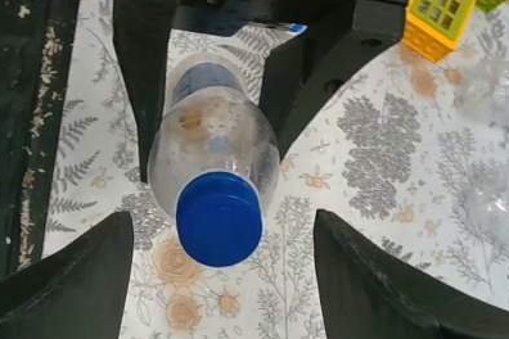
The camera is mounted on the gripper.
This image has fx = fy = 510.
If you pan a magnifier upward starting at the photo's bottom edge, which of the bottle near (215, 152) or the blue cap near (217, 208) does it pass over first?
the blue cap
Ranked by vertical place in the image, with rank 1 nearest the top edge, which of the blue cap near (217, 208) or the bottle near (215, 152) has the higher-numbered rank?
the blue cap
